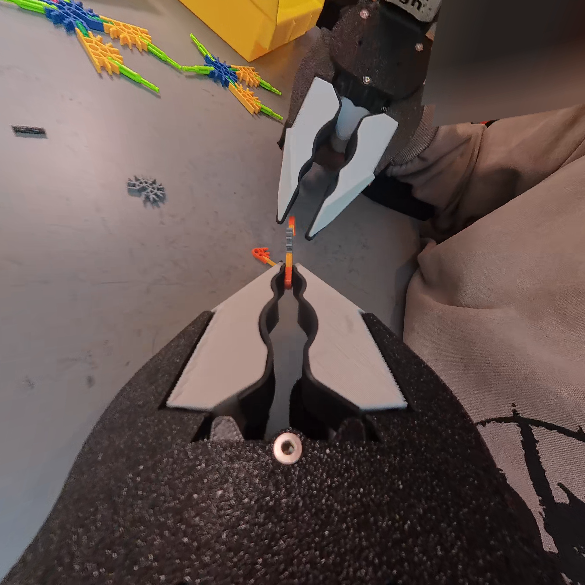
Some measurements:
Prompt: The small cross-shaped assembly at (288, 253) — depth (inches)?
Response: 6.0 inches.

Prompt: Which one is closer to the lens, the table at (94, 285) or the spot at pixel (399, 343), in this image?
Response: Going with the spot at pixel (399, 343).

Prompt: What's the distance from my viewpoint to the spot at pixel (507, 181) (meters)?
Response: That's 0.289 meters.

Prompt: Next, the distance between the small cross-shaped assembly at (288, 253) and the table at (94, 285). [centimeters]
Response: About 11.1 centimeters apart.

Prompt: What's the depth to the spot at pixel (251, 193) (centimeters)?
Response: Around 22.5 centimeters.

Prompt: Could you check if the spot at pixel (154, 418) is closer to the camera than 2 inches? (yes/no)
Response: No

